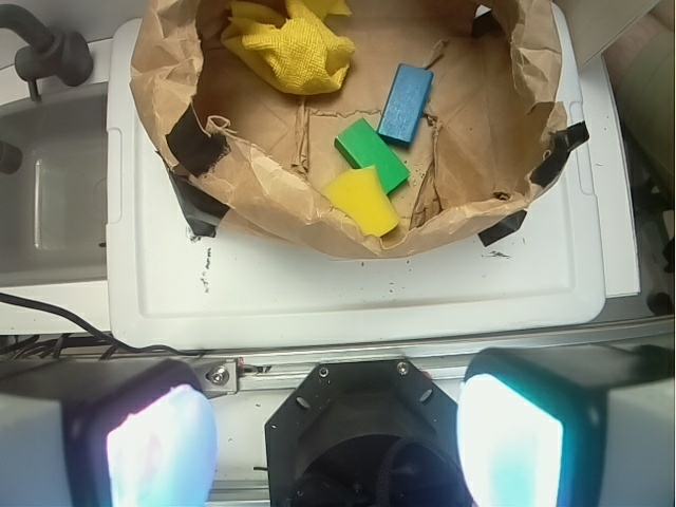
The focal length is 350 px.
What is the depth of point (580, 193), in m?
0.291
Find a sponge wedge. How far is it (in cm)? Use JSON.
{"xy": [362, 200], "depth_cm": 25.7}
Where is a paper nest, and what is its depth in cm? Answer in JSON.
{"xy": [265, 195], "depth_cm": 17.9}
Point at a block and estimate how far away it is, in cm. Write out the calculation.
Position in the image: (372, 152)
Edges: (346, 127), (396, 187)
Apparent size = sqrt((396 - 346)^2 + (187 - 127)^2) = 78 px
Real size: about 6.3 cm
Distance = focal length * real size / apparent size = 350 * 6.3 / 78 = 28.3 cm
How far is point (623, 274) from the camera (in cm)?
28.7
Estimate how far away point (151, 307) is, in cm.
29.1
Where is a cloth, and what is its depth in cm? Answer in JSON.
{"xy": [287, 43], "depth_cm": 24.4}
